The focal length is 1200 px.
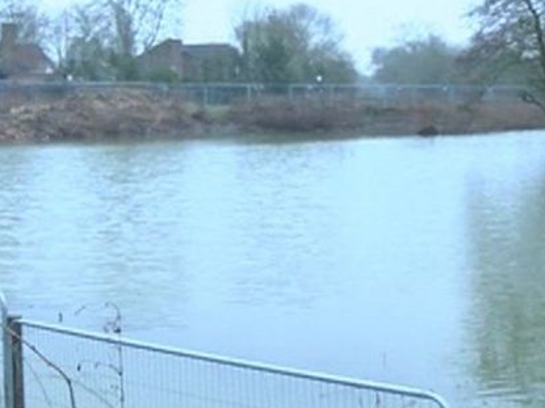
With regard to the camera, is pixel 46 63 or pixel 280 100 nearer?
pixel 280 100

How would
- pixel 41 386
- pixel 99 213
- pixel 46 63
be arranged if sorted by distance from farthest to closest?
1. pixel 46 63
2. pixel 99 213
3. pixel 41 386

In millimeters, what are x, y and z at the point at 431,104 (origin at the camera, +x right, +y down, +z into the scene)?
(7522, -4732, 56884)

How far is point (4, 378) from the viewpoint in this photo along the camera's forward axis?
20.9 feet

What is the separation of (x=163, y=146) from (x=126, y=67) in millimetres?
25616

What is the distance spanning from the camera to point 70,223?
720 inches

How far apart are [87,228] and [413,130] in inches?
1475

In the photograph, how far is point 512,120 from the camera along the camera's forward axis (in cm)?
5461

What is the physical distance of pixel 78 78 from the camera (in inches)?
2692

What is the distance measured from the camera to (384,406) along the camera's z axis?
22.2 feet

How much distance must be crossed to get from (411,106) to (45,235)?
41.6m

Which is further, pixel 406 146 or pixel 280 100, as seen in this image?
pixel 280 100

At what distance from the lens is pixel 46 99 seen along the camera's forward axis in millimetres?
52915

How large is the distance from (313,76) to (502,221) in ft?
165

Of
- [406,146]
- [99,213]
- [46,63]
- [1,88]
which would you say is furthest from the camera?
[46,63]

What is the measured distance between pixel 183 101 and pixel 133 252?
41.2 metres

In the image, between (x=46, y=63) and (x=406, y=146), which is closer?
(x=406, y=146)

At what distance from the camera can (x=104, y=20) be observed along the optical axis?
7238 centimetres

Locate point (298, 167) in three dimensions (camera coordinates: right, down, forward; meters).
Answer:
(0.69, -0.97, 31.70)

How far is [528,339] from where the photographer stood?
32.9 feet

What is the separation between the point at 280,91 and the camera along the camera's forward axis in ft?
204

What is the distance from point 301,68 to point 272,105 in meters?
14.2

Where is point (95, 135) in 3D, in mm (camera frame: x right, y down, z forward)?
(-7149, -2758, 48403)
